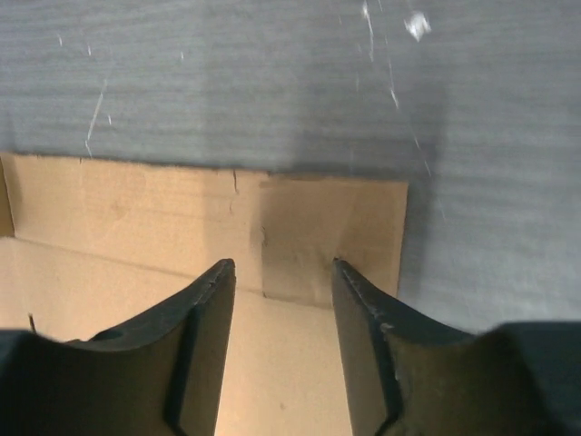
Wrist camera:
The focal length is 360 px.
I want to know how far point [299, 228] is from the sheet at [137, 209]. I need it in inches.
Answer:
3.7 in
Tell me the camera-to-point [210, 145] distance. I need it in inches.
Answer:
6.6 in
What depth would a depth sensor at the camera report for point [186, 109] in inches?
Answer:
6.6 in
